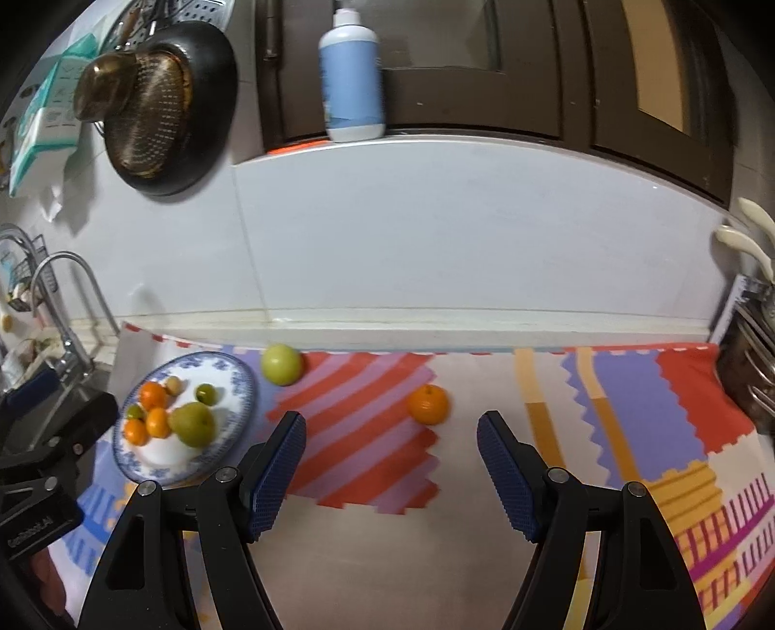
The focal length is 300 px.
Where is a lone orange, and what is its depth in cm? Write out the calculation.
Location: (426, 403)
Edges: (407, 404), (450, 404)
Span in the image = 450 - 407 = 43 px
True span ≈ 4.1 cm
Distance = focal length × true span / span in the image = 300 × 4.1 / 43 = 28.6 cm
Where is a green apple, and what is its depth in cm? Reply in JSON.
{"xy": [282, 364], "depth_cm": 31.5}
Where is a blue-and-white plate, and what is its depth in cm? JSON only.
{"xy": [242, 388], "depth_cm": 31.5}
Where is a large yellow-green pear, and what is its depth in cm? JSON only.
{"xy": [193, 423], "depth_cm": 23.5}
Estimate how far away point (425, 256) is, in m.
0.300
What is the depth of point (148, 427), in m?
0.246
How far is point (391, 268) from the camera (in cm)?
31.2
